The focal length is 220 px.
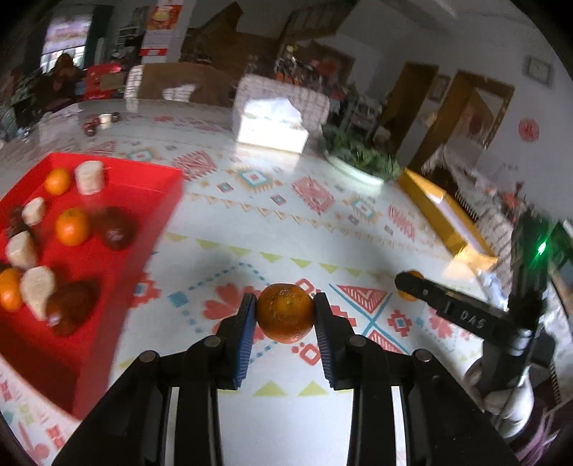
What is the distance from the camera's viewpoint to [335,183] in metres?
0.380

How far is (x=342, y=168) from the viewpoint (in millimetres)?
429

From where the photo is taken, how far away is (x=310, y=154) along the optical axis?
45.3cm

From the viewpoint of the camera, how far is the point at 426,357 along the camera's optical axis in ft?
0.199

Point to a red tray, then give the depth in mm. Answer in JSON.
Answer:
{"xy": [150, 201], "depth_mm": 201}

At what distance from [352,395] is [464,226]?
2.119 ft

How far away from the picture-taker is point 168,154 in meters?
0.285

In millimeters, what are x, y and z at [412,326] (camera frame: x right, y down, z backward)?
(138, 92, -196)

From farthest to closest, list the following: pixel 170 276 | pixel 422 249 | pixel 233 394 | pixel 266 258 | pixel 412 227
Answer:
1. pixel 412 227
2. pixel 422 249
3. pixel 266 258
4. pixel 170 276
5. pixel 233 394

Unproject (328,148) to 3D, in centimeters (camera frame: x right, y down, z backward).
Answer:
(9.5, -20.4, -44.8)

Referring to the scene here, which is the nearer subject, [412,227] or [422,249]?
[422,249]

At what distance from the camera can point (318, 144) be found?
1.541 feet

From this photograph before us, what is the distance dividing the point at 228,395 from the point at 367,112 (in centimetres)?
415.8

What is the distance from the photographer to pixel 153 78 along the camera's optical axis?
0.583 metres

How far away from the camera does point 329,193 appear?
0.341m

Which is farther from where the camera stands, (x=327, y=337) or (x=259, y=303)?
(x=259, y=303)

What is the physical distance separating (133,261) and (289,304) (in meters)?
0.109

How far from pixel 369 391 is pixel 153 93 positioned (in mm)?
1019
